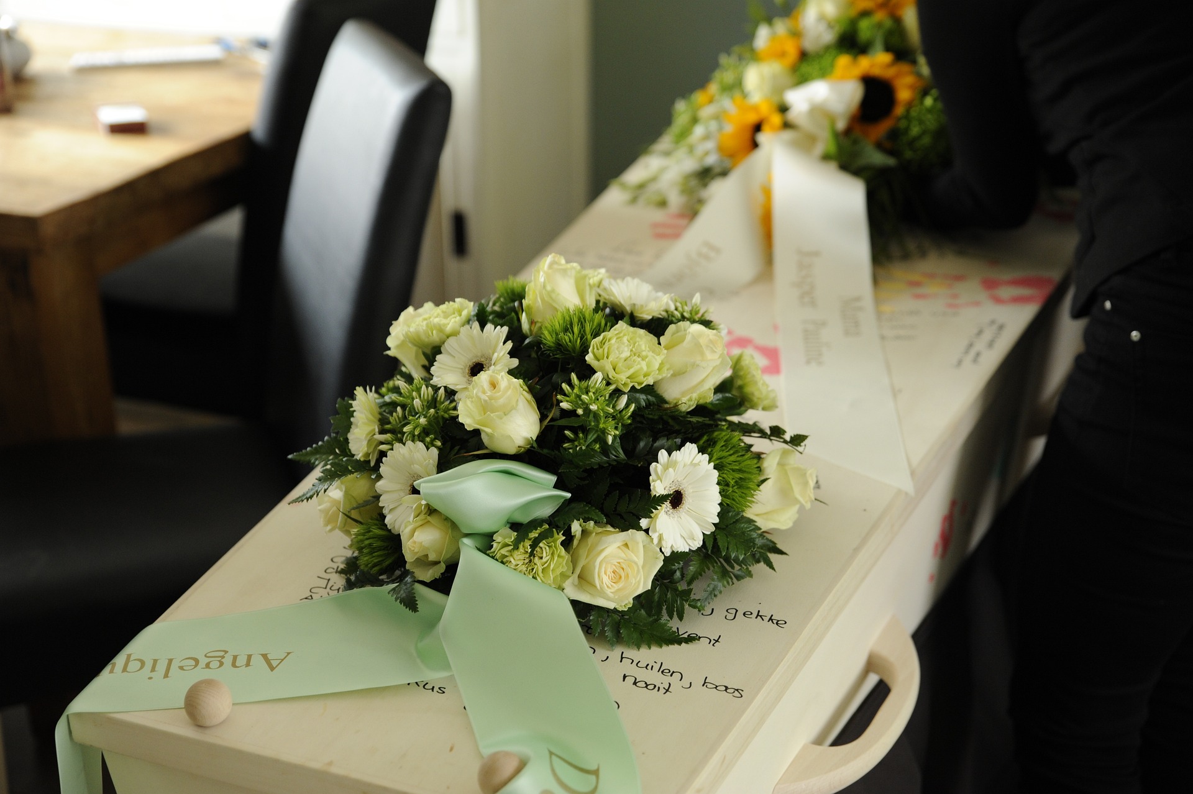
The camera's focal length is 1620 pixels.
| the green carnation at (627, 356)_width | 5.9 centimeters. |
| the white gerbera daisy at (683, 499) longest dimension | 7.9 centimeters. |
| camera proximity the white gerbera daisy at (683, 499) vs the chair backrest at (352, 224) | The white gerbera daisy. |
